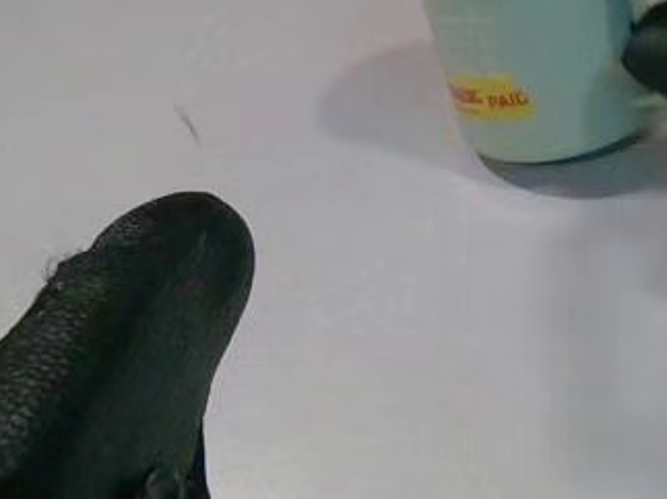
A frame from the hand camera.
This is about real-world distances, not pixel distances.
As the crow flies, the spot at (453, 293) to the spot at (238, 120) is fifteen centimetres.
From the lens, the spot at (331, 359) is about twenty-seven centimetres away.
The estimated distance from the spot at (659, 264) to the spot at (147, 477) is twenty-two centimetres.
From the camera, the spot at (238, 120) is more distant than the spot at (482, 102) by nine centimetres.
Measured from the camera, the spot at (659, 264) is twenty-six centimetres away.
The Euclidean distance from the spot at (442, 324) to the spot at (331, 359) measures four centimetres.
